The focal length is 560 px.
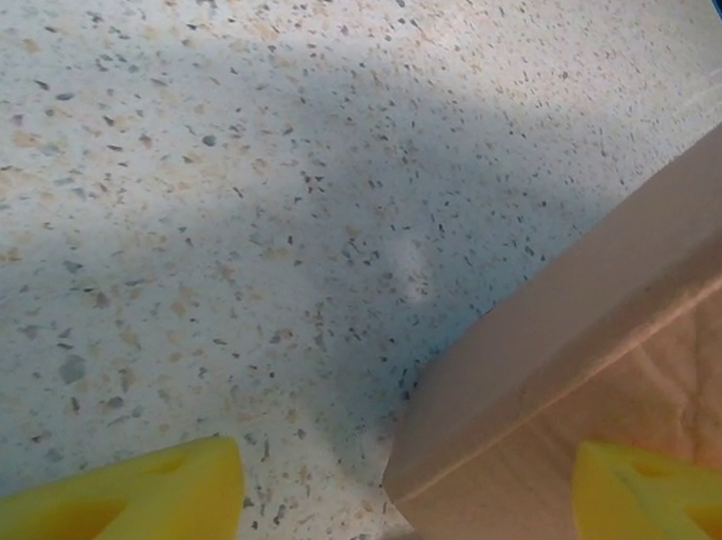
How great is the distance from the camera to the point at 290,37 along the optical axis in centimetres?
16.9

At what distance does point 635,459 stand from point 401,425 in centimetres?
7.5

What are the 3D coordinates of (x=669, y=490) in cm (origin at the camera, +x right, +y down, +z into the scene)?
(4.0, 2.8, 6.9)

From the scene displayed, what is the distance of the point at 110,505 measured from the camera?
7.3 cm

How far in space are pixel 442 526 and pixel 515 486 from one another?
2.2cm

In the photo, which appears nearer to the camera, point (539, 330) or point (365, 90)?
point (539, 330)

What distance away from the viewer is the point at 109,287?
0.116m

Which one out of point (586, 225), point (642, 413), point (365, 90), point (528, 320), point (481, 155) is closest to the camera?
point (642, 413)

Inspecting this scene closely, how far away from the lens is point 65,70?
12.5 cm

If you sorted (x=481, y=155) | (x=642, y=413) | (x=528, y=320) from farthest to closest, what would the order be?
(x=481, y=155) > (x=528, y=320) > (x=642, y=413)

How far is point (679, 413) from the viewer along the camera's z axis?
0.271ft

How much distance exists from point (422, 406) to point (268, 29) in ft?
0.381

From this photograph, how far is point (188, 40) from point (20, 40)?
0.039 meters

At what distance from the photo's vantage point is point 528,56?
0.256 meters

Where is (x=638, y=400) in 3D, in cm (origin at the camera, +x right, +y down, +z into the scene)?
(4.3, 2.0, 8.4)

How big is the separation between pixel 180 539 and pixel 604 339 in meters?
0.066

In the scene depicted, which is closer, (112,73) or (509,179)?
(112,73)

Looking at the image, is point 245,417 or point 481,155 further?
point 481,155

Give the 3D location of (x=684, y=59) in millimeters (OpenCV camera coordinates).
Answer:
(249, -163, 408)

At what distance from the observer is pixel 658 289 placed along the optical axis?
0.077m

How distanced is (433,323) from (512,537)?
6.9 centimetres

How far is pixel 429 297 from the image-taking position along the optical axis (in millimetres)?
167

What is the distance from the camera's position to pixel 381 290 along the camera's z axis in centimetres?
15.7
